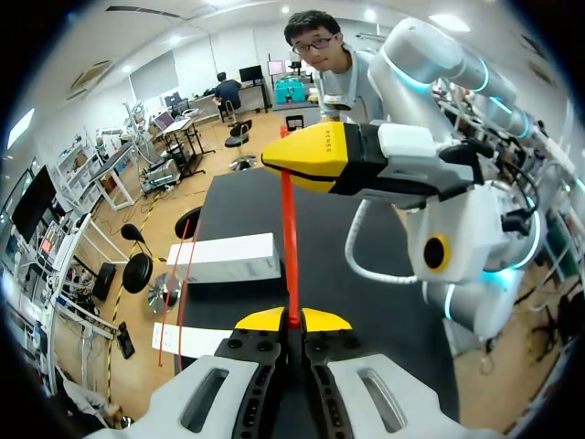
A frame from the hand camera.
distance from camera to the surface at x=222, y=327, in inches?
15.7 in
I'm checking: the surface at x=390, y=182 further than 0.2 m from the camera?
no
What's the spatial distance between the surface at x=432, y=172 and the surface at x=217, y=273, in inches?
18.4 in
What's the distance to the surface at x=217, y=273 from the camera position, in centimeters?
43.9 cm
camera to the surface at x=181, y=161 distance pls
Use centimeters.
229.8 cm
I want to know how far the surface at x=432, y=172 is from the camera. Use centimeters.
8.9 cm
